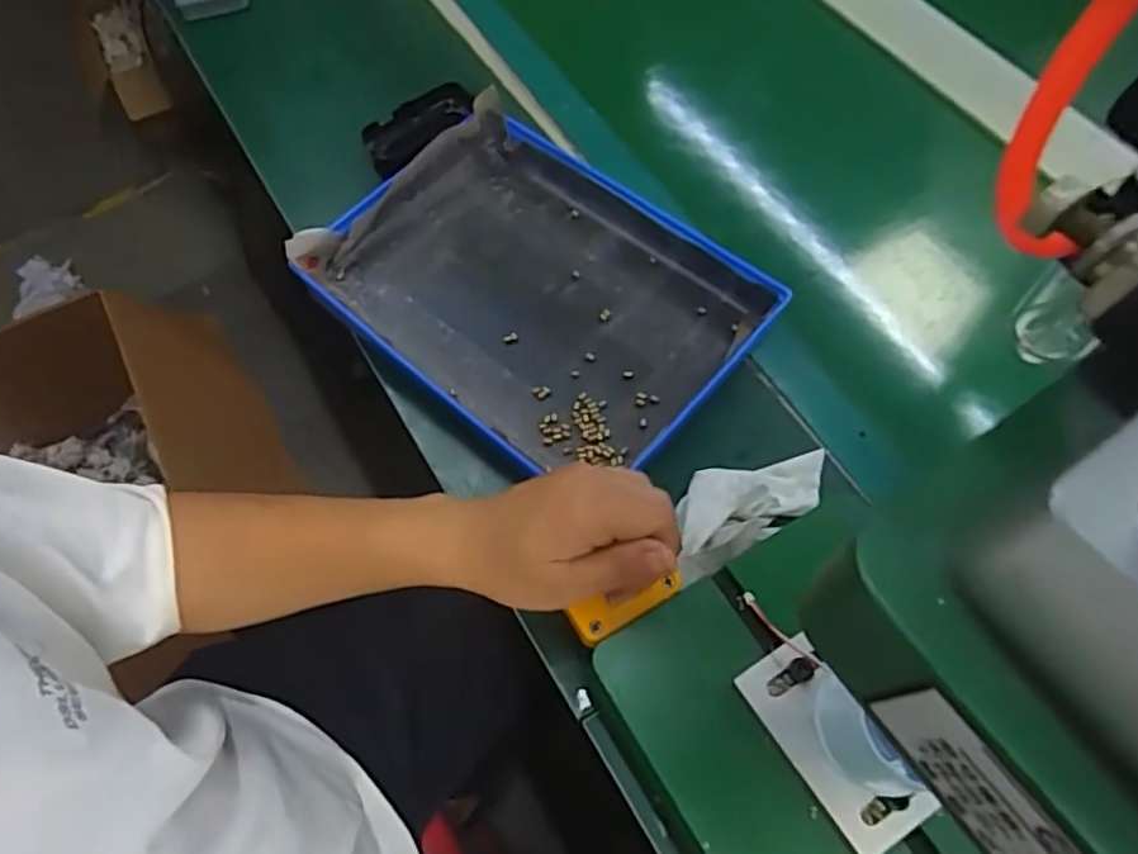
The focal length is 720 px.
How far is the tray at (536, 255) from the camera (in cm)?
56.4
